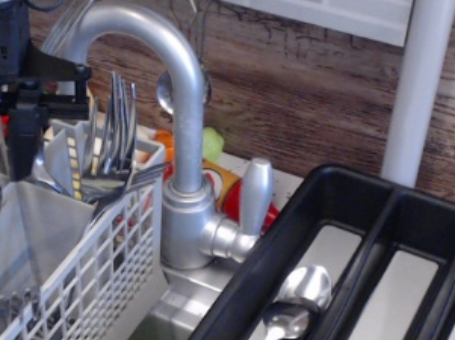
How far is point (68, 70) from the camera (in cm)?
49.8
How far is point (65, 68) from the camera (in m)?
0.499
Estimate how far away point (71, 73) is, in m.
0.496
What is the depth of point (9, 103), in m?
0.510
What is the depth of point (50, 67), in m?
0.500
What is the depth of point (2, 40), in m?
0.477
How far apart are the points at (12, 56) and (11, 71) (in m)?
0.009
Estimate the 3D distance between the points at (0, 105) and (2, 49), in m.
0.039
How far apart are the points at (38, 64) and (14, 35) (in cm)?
2.8
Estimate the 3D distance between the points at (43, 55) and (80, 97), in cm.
3.1
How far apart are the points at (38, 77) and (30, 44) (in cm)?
3.4
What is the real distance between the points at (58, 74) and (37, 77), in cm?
1.1
